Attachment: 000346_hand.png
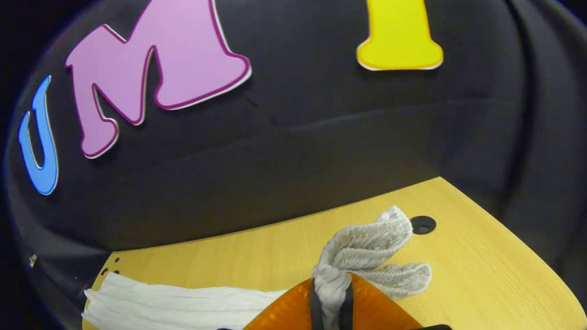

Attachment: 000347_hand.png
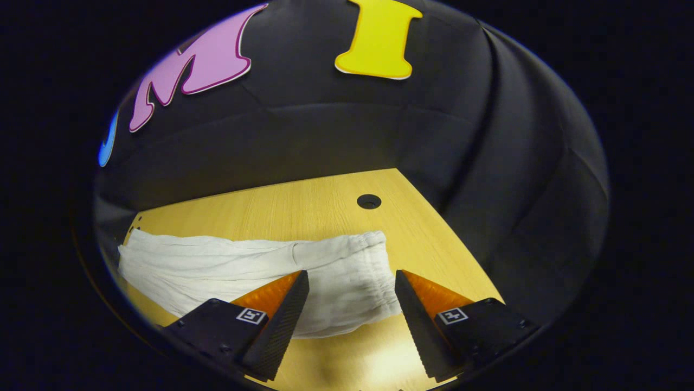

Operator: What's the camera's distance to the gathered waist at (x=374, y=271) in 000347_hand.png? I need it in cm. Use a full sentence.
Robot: The gathered waist at (x=374, y=271) in 000347_hand.png is at a depth of 19.8 centimeters.
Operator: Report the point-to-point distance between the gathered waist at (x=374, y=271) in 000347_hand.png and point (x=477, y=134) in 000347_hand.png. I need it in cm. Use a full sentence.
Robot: A string stretched from the gathered waist at (x=374, y=271) in 000347_hand.png to point (x=477, y=134) in 000347_hand.png would measure 46.0 centimeters.
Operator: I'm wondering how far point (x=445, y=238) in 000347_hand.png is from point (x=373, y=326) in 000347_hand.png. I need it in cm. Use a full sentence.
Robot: A string stretched from point (x=373, y=326) in 000347_hand.png to point (x=445, y=238) in 000347_hand.png would measure 18.9 centimeters.
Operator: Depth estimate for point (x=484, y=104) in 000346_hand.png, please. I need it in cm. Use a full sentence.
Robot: The distance between the lens and point (x=484, y=104) in 000346_hand.png is 31.5 centimeters.
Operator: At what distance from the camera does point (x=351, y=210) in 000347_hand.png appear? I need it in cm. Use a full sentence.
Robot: As far as I can tell, point (x=351, y=210) in 000347_hand.png is 30.0 centimeters from the camera.
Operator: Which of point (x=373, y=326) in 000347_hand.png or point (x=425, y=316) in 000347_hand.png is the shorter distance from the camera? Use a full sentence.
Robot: Between point (x=373, y=326) in 000347_hand.png and point (x=425, y=316) in 000347_hand.png, the lens is nearest to point (x=425, y=316) in 000347_hand.png.
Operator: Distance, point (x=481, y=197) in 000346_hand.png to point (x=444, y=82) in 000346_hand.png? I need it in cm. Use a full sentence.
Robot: The real-world distance between point (x=481, y=197) in 000346_hand.png and point (x=444, y=82) in 000346_hand.png is approximately 37.4 centimeters.
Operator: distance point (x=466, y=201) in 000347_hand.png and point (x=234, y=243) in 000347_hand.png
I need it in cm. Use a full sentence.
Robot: As the crow flies, point (x=466, y=201) in 000347_hand.png to point (x=234, y=243) in 000347_hand.png is 62.2 centimeters.
